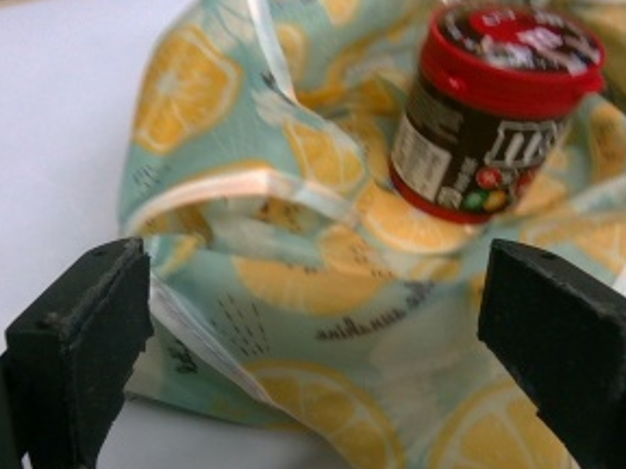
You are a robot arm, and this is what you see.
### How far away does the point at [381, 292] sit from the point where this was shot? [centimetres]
11.1 centimeters, roughly.

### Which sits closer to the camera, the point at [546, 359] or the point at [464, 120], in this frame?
The point at [546, 359], it seems.

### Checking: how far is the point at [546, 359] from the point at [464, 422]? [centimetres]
Straight line: 4.4 centimeters.

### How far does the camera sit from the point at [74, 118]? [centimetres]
Maybe 24.5 centimeters.

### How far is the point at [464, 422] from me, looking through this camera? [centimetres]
It's about 11.6 centimeters away.

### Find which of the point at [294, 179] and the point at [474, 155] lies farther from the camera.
Probably the point at [474, 155].

